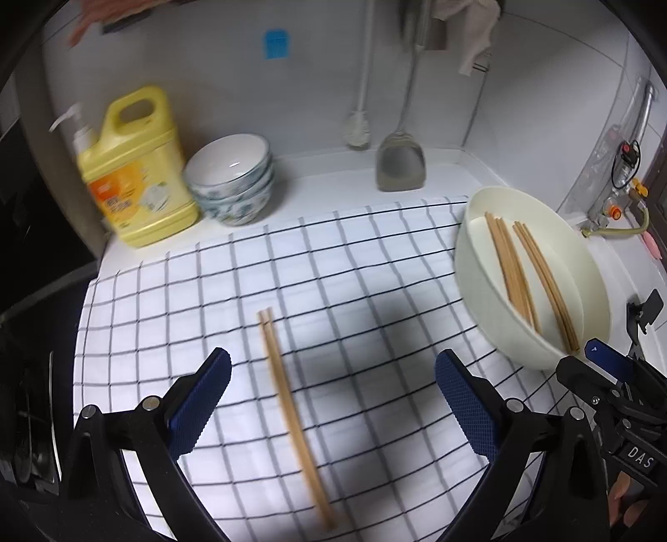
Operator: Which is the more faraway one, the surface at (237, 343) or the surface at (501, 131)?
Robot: The surface at (501, 131)
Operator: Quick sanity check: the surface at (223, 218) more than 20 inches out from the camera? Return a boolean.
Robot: False
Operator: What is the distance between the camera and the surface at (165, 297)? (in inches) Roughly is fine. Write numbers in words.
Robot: Eleven inches
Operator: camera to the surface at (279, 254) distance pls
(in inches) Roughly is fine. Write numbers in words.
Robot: Twelve inches
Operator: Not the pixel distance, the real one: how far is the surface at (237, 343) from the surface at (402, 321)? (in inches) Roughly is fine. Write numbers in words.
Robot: Seven inches
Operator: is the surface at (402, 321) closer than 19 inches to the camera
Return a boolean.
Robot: True
